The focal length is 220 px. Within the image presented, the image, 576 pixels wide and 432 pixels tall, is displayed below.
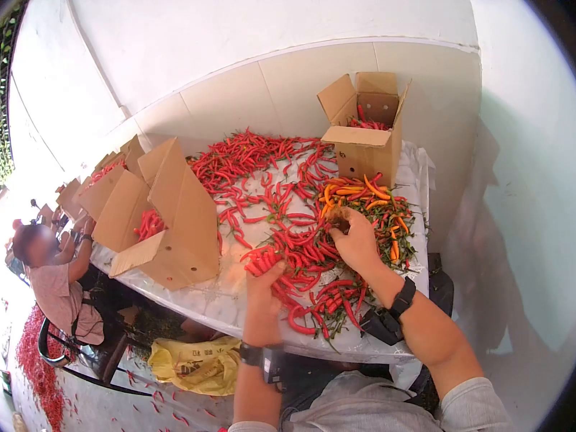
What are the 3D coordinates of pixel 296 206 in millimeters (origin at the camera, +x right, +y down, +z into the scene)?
(21, -26, 590)

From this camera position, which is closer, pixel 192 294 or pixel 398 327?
pixel 398 327

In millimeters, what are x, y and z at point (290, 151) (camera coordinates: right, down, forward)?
(10, -235, 789)

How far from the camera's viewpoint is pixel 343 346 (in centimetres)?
32.2

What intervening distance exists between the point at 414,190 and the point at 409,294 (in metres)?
0.350

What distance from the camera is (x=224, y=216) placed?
2.051 feet

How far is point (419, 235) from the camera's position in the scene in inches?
16.98

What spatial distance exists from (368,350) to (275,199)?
0.458 m

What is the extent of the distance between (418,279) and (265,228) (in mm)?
384

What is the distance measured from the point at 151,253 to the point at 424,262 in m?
0.510

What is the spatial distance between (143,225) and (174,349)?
0.711 m

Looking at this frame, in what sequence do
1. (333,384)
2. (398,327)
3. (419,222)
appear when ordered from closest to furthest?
1. (398,327)
2. (333,384)
3. (419,222)

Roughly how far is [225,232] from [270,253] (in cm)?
26.4

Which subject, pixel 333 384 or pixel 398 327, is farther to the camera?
pixel 333 384

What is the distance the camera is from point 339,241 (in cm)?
35.2

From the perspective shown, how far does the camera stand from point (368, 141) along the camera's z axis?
391 millimetres

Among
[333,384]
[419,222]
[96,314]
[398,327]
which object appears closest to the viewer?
[398,327]

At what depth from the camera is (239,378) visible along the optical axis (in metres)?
0.299

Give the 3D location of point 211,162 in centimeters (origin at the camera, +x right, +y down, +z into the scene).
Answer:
(-31.1, -22.2, 85.4)

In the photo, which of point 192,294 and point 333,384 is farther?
point 192,294

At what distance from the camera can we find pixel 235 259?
0.513m

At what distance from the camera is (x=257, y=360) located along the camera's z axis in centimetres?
30.6

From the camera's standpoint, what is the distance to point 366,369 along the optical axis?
397 millimetres
